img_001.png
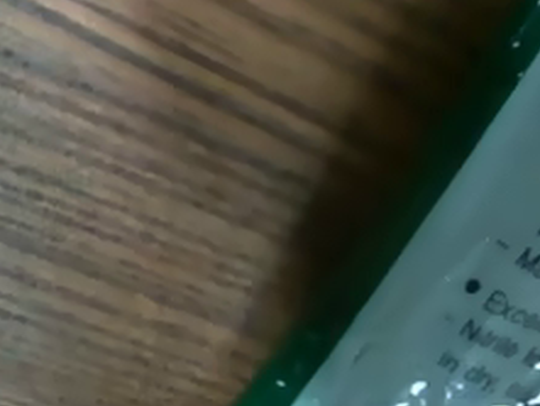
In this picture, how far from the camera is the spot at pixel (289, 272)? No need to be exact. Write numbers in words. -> Three inches.
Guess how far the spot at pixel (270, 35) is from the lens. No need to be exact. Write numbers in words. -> Three inches.
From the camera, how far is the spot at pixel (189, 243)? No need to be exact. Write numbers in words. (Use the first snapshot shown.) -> Three inches.
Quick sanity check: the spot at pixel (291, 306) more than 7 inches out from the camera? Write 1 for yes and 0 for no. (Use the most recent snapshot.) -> 0
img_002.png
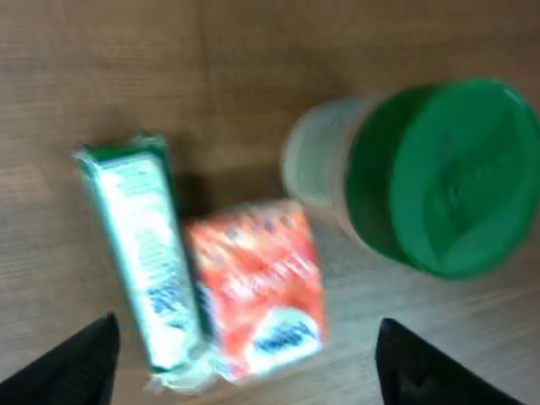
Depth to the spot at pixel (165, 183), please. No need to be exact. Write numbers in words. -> Five inches.
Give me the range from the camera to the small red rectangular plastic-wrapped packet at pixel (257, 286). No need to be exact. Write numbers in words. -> Six inches.
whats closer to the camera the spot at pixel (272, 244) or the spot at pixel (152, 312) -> The spot at pixel (152, 312).
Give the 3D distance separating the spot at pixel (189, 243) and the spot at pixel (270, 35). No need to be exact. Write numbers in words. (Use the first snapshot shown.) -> One inch.
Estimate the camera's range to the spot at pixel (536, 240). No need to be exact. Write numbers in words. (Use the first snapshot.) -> Three inches.
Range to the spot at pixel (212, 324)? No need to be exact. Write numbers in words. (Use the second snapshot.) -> Six inches.
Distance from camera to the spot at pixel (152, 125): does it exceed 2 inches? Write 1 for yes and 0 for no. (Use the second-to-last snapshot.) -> 1
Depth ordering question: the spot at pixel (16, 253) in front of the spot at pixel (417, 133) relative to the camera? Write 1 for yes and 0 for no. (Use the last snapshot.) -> 0
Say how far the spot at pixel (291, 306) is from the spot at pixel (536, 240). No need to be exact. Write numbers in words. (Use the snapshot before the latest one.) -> One inch.
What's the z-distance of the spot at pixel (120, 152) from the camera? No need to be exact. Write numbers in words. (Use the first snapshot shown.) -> Three inches.
